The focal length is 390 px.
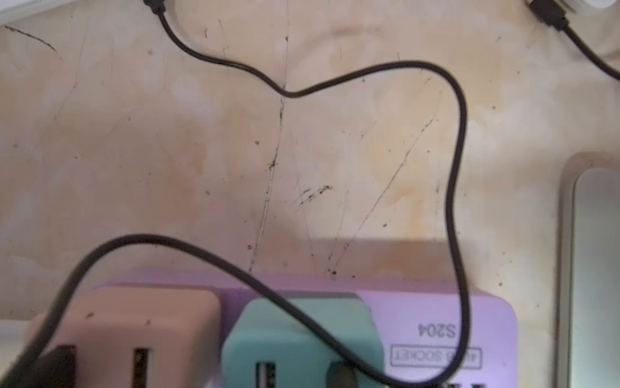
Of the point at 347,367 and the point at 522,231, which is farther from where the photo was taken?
the point at 522,231

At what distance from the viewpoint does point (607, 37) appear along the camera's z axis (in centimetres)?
18.0

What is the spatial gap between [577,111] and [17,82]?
25.0cm

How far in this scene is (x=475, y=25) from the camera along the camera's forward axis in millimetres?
177

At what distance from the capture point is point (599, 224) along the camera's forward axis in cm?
16.4

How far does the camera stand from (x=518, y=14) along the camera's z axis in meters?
0.179

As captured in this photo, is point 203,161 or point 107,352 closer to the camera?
point 107,352

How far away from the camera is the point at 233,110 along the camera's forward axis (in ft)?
0.561

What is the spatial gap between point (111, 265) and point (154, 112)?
0.211 feet

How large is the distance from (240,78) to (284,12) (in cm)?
3.4

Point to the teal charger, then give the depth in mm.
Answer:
(246, 339), 94 mm

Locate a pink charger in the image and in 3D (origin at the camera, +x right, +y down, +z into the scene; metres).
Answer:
(139,323), at (-0.041, 0.029, 0.094)

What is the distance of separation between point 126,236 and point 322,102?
10.1 cm

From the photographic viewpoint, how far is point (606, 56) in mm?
179

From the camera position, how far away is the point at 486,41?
177mm

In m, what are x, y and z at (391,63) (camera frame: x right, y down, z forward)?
(0.037, -0.055, 0.174)

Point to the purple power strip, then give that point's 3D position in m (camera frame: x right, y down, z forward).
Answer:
[445,323], at (0.050, 0.044, 0.141)

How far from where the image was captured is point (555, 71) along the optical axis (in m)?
0.178

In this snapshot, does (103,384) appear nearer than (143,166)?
Yes

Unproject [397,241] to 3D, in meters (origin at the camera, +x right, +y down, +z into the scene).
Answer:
(0.039, 0.020, 0.172)
